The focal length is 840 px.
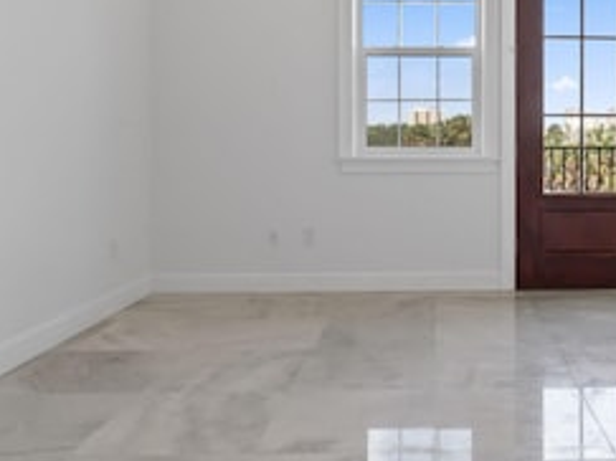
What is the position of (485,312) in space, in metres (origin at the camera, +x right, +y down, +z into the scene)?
(1.04, 0.48, 4.93)

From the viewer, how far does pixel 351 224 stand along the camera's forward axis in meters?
5.69

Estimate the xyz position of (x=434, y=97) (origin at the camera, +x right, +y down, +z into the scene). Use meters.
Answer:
(0.85, -0.89, 5.62)

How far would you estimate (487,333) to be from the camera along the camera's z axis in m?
4.42

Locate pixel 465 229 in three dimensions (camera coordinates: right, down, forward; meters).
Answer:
(1.05, 0.00, 5.60)

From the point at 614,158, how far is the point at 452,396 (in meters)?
2.76

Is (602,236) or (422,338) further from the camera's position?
(602,236)

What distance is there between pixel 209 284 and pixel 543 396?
2999mm

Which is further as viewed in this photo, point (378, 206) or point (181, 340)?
point (378, 206)

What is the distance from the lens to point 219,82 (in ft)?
18.7

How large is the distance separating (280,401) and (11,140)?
1705mm

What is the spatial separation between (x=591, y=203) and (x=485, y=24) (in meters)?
1.41

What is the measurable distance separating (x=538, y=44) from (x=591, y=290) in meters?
1.69

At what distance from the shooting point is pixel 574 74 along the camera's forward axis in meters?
5.39

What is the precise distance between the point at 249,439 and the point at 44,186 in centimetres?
193

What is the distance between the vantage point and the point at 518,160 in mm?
5493

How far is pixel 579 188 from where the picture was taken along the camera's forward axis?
5495mm

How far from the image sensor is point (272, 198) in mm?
5740

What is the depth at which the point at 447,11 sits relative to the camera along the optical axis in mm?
5522

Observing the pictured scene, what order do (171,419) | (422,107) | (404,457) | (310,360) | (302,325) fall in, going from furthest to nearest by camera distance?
(422,107) > (302,325) > (310,360) > (171,419) > (404,457)

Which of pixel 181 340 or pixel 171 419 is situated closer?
pixel 171 419

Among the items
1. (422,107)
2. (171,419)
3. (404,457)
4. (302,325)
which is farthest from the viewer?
(422,107)

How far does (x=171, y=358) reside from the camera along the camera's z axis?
4232mm
